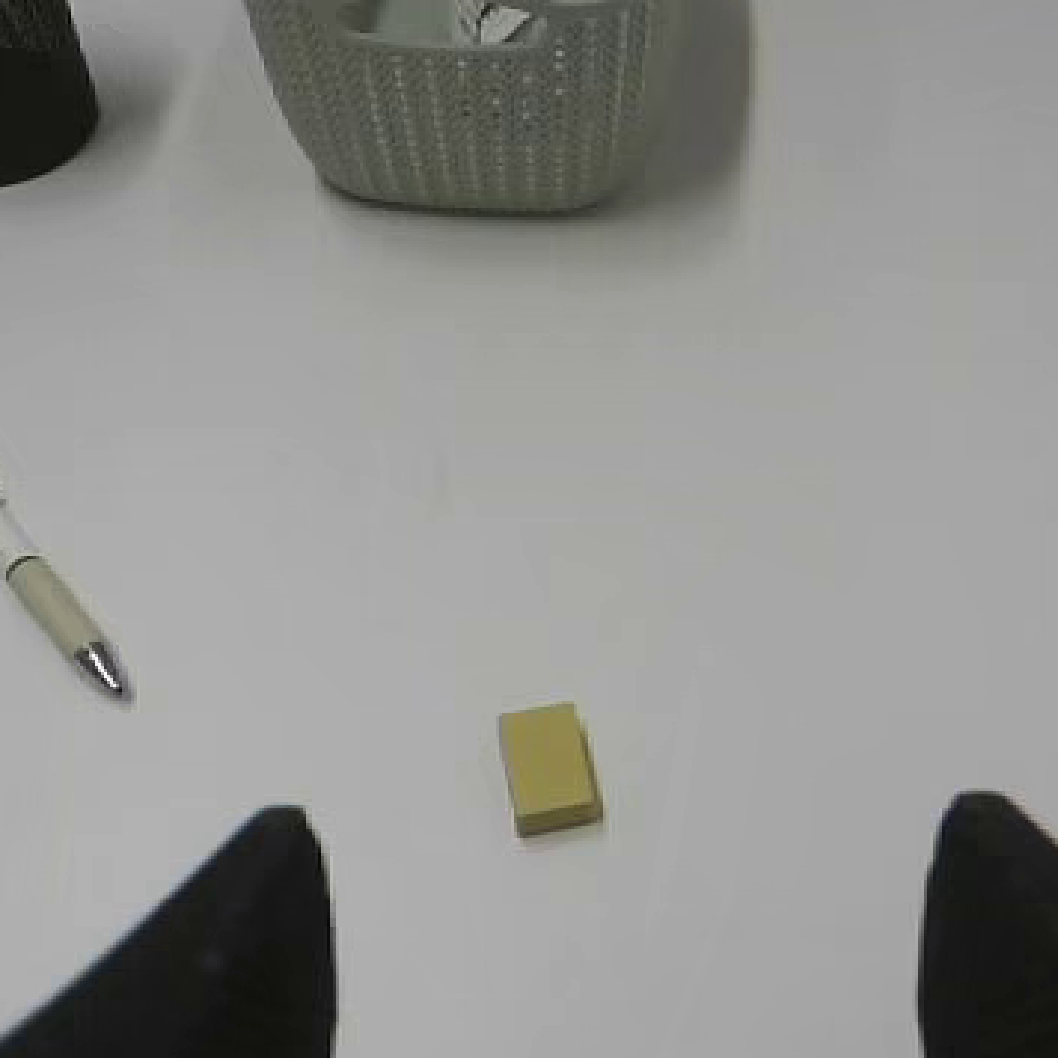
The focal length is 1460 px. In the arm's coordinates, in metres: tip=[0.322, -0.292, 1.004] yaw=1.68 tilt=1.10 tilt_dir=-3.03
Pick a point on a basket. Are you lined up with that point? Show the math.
Basket: pixel (423, 117)
Where the gripper would land if lowered vertically: below the image
Offset right in the image: about -0.064 m
Offset up in the image: about 0.379 m
Image right, in the arm's axes = (cos(yaw), sin(yaw)) = (cos(1.68), sin(1.68)) = (-0.109, 0.994)
Image up, in the arm's axes = (-sin(yaw), cos(yaw)) = (-0.994, -0.109)
Move = offset right * image right + offset up * image up = -0.064 * (-0.109, 0.994) + 0.379 * (-0.994, -0.109) = (-0.370, -0.105) m
New position = tip + move = (0.322, -0.292) + (-0.370, -0.105) = (-0.048, -0.397) m
Length of the move = sqrt((-0.370)^2 + (-0.105)^2) = 0.385 m
Lined up (within 0.02 m)? 0.385 >= 0.02, so no
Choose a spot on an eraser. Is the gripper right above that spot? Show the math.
Eraser: pixel (542, 741)
Where the gripper would land if lowered vertically: below the image
Offset right in the image: about -0.021 m
Offset up in the image: about 0.155 m
Image right, in the arm's axes = (cos(yaw), sin(yaw)) = (cos(1.68), sin(1.68)) = (-0.109, 0.994)
Image up, in the arm's axes = (-sin(yaw), cos(yaw)) = (-0.994, -0.109)
Move = offset right * image right + offset up * image up = -0.021 * (-0.109, 0.994) + 0.155 * (-0.994, -0.109) = (-0.152, -0.038) m
New position = tip + move = (0.322, -0.292) + (-0.152, -0.038) = (0.170, -0.330) m
Length of the move = sqrt((-0.152)^2 + (-0.038)^2) = 0.157 m
Lined up (within 0.02 m)? 0.157 >= 0.02, so no
